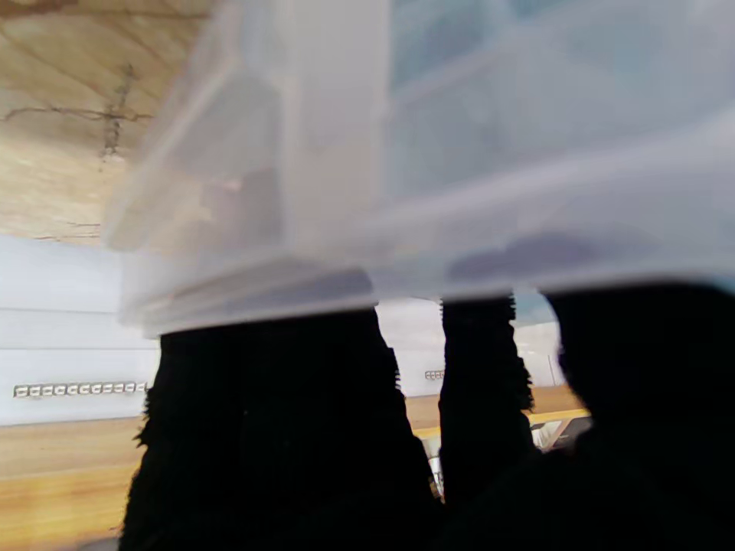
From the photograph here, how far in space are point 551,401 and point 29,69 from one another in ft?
2.019

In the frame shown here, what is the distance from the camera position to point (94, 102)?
128 millimetres

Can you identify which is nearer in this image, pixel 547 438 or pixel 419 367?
pixel 419 367

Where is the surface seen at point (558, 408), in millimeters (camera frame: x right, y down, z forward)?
(262, 182, 570)

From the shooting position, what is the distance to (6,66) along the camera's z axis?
4.44 inches

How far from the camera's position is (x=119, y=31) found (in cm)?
10.0

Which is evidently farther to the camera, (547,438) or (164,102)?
(547,438)

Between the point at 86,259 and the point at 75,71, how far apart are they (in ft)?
0.756

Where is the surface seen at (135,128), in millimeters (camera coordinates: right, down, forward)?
(-79, -50, 142)

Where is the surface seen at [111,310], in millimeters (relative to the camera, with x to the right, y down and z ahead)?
(-192, 26, 312)

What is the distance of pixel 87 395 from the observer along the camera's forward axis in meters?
0.301

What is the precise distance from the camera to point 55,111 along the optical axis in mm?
133

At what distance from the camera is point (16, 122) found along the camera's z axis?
140 mm

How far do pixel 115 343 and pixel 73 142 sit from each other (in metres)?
0.205

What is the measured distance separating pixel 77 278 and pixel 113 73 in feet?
0.787

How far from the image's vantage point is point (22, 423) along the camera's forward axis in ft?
0.922

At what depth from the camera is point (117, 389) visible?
311 millimetres

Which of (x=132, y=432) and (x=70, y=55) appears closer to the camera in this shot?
(x=70, y=55)

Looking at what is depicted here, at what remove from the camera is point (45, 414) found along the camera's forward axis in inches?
11.35

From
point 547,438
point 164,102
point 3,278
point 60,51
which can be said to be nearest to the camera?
point 60,51

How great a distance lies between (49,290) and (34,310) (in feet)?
0.053

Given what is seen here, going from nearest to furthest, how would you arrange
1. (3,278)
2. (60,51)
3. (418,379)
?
(60,51) → (3,278) → (418,379)

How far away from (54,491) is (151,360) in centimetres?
10.2
